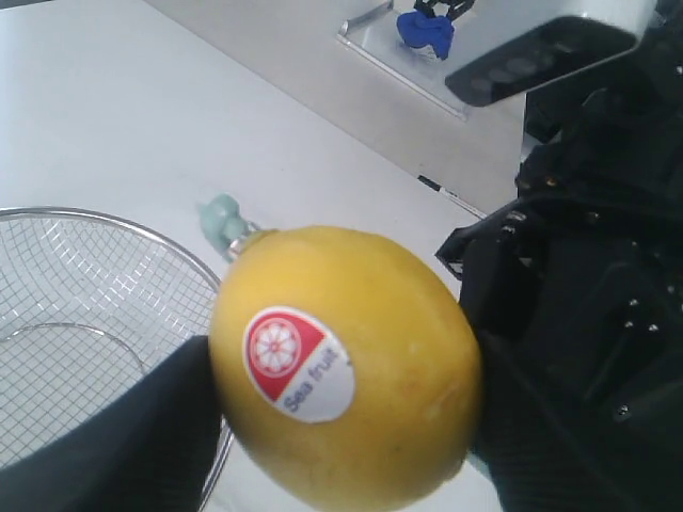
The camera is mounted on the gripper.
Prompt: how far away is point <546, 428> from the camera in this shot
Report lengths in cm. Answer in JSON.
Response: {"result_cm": 8.2}

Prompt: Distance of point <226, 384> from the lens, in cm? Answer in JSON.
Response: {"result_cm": 9.9}

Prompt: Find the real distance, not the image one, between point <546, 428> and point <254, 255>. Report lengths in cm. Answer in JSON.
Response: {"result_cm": 6.0}

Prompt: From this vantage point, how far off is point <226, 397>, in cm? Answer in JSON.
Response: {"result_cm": 10.1}

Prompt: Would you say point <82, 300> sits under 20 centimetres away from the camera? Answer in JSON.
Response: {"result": false}

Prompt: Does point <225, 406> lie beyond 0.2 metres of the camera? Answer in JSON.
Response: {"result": false}

